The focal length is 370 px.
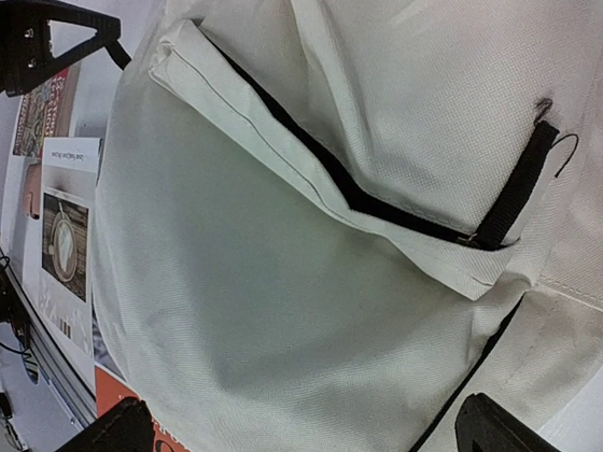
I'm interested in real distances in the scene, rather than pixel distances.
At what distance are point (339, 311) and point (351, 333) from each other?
0.037ft

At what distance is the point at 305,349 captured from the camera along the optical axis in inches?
6.20

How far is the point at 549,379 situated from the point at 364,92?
151mm

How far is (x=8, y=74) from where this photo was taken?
173 millimetres

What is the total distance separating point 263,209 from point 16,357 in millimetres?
745

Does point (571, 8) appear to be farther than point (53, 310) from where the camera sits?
No

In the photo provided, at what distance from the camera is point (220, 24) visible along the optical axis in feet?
0.572

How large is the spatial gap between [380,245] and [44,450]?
856mm

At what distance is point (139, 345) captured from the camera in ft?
0.597

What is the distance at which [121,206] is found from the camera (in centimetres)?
19.6

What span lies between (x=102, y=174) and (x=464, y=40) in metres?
0.209

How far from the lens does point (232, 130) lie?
166mm

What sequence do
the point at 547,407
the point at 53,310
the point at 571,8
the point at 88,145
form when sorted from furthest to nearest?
the point at 53,310
the point at 88,145
the point at 547,407
the point at 571,8

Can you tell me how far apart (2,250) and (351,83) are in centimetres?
80.5

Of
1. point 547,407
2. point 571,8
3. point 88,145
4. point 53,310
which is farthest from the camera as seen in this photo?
point 53,310

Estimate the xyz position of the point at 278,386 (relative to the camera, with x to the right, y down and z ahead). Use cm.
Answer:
(-1.0, 7.0, 15.1)

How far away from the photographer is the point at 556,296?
5.60 inches

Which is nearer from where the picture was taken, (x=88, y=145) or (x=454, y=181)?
(x=454, y=181)

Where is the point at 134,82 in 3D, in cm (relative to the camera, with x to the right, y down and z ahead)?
(-11.0, -9.4, 21.5)

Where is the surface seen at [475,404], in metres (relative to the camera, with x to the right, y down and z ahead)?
(0.044, 0.045, 0.080)

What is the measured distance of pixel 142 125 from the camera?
0.205 m

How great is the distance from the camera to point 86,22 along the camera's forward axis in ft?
0.626
